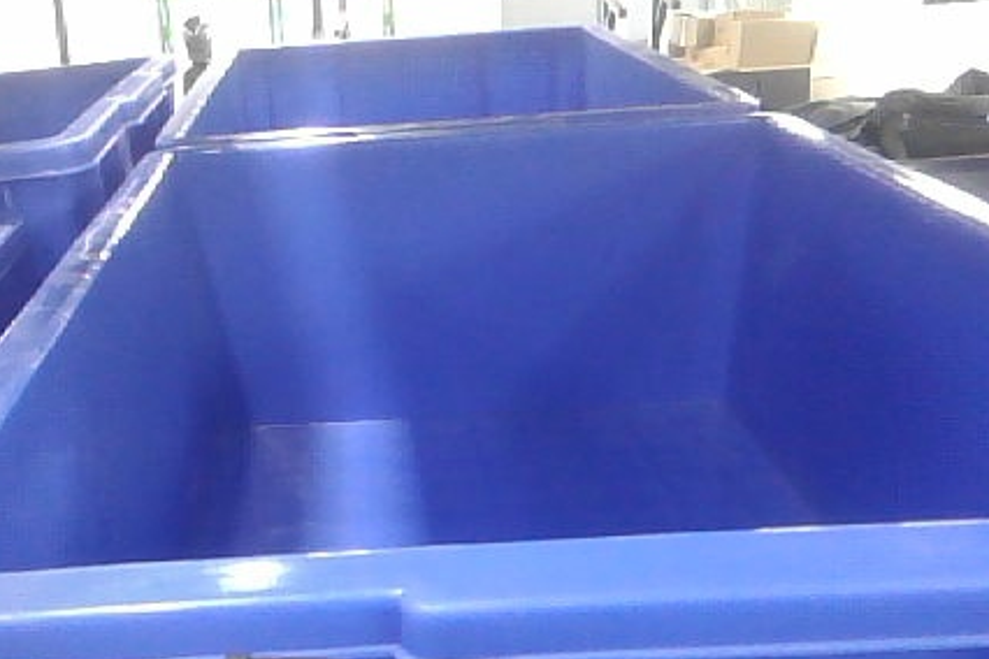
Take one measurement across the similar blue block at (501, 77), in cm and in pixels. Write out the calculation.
True size ≈ 34.3 cm
Edges: (184, 98), (684, 66)
Apparent size = sqrt((684 - 184)^2 + (98 - 66)^2) = 501 px
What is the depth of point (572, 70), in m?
1.027
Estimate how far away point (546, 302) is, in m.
0.660
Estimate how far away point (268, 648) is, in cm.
22.4
